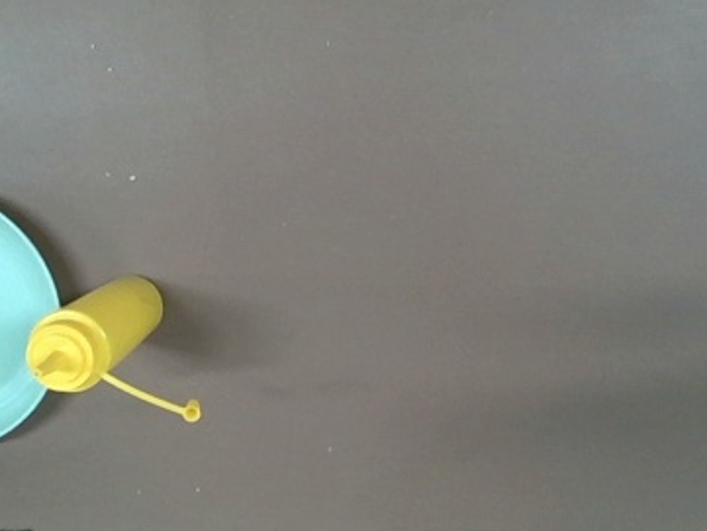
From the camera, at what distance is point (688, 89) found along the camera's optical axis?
539 millimetres

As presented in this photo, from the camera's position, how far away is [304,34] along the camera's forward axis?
1.729ft

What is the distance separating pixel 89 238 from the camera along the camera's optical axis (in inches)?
21.43

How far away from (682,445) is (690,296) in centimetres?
11.4

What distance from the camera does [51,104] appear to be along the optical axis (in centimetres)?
53.0

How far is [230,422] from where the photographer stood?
0.567 metres

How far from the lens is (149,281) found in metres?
0.549

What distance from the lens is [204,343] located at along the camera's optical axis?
0.558 metres

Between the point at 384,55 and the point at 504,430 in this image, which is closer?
the point at 384,55

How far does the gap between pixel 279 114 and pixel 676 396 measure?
35.9 centimetres

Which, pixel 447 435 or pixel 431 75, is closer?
pixel 431 75

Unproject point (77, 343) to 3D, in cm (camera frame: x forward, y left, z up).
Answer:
(40.3, 15.0, -4.3)

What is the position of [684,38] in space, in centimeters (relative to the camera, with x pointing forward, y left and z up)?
(53.4, -22.8, 15.7)

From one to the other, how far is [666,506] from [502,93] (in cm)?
33.7

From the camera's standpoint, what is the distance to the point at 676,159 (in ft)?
1.793

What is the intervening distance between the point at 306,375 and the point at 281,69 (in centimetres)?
22.1

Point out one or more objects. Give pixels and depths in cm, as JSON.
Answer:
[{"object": "mustard bottle", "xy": [96, 332], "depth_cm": 41.1}]

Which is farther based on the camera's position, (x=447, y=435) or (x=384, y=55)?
(x=447, y=435)
